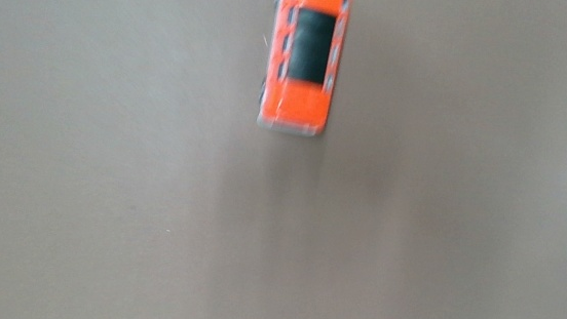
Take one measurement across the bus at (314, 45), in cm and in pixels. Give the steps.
True span ≈ 4.9 cm
Edges: (272, 37), (341, 51)
Apparent span = √((341 − 272)² + (51 − 37)²) = 70 px
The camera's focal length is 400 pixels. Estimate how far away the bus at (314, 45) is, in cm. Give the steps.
Depth = focal length × true span / apparent span = 400 × 4.9 / 70 = 28.0 cm
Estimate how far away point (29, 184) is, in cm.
30.3
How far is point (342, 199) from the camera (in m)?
0.343
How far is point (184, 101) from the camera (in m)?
0.307
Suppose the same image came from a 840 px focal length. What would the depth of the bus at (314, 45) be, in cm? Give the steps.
Depth = focal length × true span / apparent span = 840 × 4.9 / 70 = 58.8 cm
